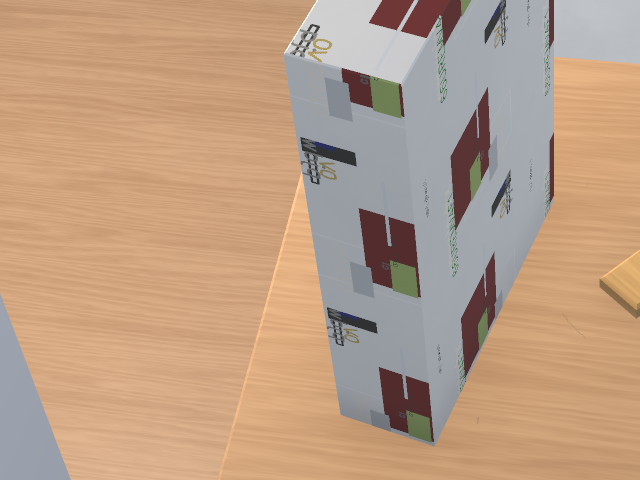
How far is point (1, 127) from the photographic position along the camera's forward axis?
89.94 inches

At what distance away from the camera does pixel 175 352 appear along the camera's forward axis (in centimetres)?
205.8

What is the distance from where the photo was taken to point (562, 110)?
3.893 ft

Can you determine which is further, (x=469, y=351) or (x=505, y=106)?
(x=469, y=351)

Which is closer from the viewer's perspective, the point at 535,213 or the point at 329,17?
the point at 329,17

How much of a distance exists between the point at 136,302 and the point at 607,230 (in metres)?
1.048

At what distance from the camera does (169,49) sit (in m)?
2.338

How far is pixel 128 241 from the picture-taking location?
215.8 cm

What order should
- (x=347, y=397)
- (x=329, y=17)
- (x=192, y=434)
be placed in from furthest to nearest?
1. (x=192, y=434)
2. (x=347, y=397)
3. (x=329, y=17)

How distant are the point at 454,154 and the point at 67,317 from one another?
1.233 metres

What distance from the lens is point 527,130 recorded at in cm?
103.8

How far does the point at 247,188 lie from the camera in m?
2.190

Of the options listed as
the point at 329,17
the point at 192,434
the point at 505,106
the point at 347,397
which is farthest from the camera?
the point at 192,434

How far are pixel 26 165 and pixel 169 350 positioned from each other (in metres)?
0.329

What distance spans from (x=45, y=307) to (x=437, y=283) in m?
1.210

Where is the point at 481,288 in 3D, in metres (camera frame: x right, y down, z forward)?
(0.087, 0.026, 1.042)

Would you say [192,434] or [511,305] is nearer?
[511,305]

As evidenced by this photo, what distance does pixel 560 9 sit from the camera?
5.504ft

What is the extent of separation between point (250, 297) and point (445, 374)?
108.0cm

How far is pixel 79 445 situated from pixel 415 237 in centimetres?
115.5

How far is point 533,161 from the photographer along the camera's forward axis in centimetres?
106.9

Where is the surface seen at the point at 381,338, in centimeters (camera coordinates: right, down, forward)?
(3.1, 5.0, 98.3)

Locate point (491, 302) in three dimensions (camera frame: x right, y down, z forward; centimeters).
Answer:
(9.6, 3.5, 107.2)
